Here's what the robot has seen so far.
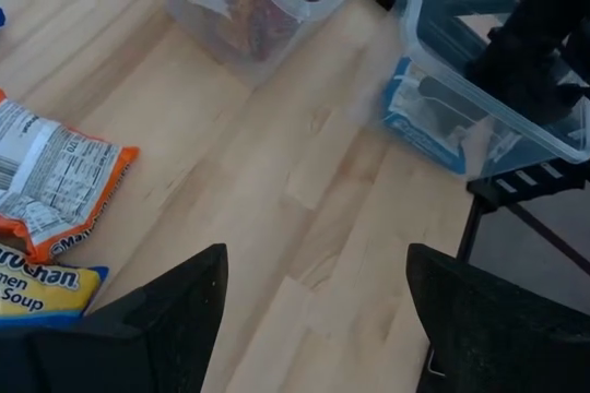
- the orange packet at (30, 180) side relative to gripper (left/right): left
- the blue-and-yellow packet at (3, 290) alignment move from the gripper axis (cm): 21.6 to the left, 9.1 down
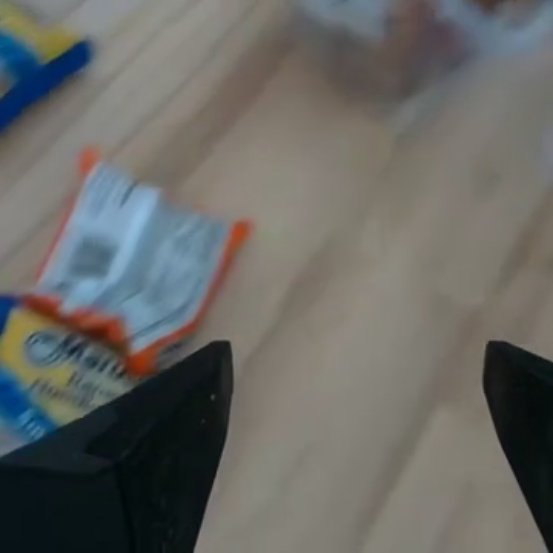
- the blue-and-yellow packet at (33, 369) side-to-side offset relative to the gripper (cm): 17.2 to the left
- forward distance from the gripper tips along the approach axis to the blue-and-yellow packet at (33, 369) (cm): 14.7
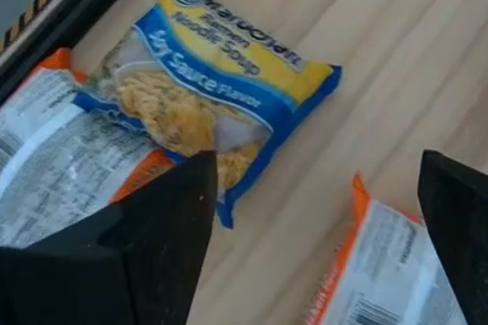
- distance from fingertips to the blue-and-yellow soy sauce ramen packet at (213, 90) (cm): 14.0
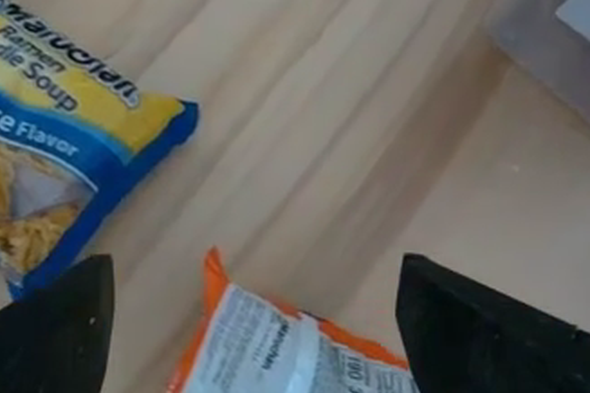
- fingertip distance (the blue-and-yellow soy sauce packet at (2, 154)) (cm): 16.1
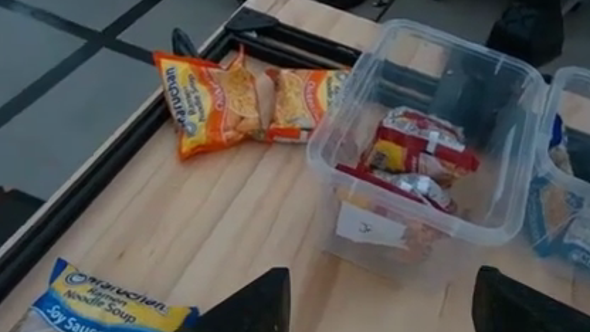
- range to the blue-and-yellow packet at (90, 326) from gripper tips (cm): 34.9
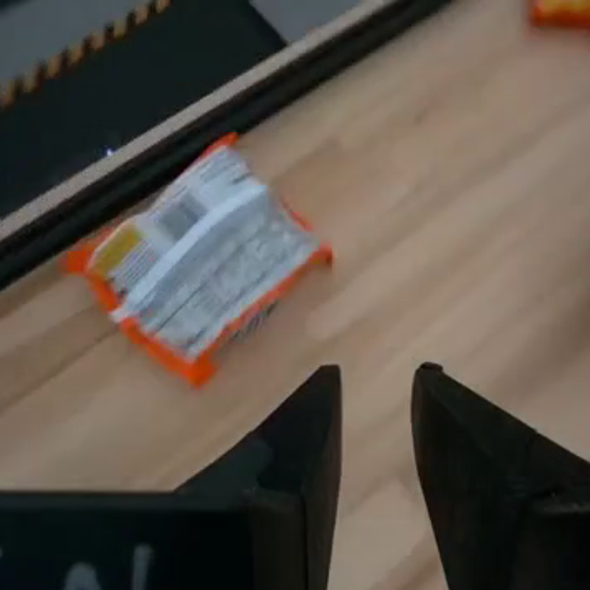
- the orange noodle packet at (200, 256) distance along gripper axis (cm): 22.6
